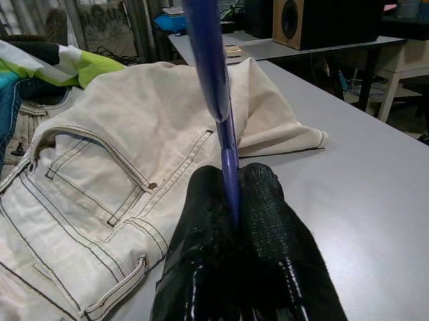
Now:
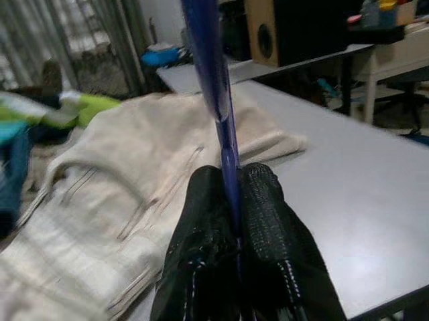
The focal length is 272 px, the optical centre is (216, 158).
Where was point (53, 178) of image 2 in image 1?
[40, 145]
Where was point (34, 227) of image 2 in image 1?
[12, 198]
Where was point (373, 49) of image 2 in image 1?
[403, 44]
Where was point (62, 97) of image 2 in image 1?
[60, 51]
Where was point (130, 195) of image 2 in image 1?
[126, 175]
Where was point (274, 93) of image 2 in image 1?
[293, 78]
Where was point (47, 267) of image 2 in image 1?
[24, 246]
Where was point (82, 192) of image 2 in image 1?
[71, 166]
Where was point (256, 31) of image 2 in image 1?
[281, 7]
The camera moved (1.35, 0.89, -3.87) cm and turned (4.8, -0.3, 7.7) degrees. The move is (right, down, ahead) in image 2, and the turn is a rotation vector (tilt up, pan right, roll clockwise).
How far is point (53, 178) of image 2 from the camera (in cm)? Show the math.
In image 1: (40, 145)
Lens distortion: small
With the camera's turn undone = (40, 145) rotated by (-4.8, 0.3, -7.7) degrees = (43, 191)
Parallax in y = 191 − 178 = 13 px
Pixels from centre = 191 − 158 = 33 px
Depth = (focal length × move down − pixels from centre × move ahead) ÷ parallax = (272 × 0.89 − 33 × (-3.87)) ÷ 13 = (242.08 − (-127.71)) ÷ 13 = 369.79 ÷ 13 = 28.4 cm
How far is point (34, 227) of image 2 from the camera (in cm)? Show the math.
In image 1: (12, 198)
Lens distortion: small
With the camera's turn undone = (12, 198) rotated by (-4.8, 0.3, -7.7) degrees = (19, 249)
Parallax in y = 249 − 227 = 22 px
Pixels from centre = 249 − 158 = 91 px
Depth = (focal length × move down − pixels from centre × move ahead) ÷ parallax = (272 × 0.89 − 91 × (-3.87)) ÷ 22 = (242.08 − (-352.17)) ÷ 22 = 594.25 ÷ 22 = 27.0 cm
